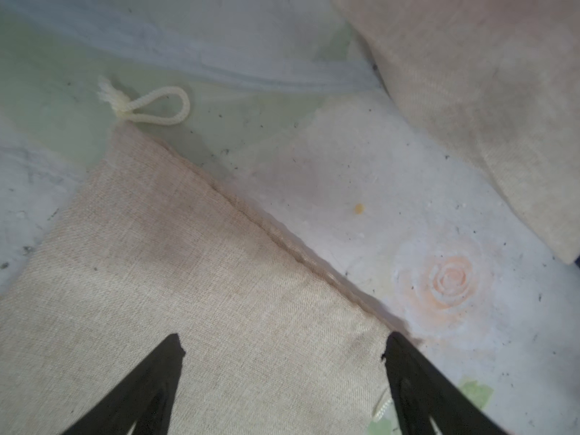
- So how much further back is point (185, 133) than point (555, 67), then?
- 3.7 cm
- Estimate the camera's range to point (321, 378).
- 15.3 cm
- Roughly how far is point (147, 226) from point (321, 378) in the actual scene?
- 13.1 cm
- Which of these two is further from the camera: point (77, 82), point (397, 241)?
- point (397, 241)
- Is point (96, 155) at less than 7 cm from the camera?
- no
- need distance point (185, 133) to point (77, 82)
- 5.1 cm
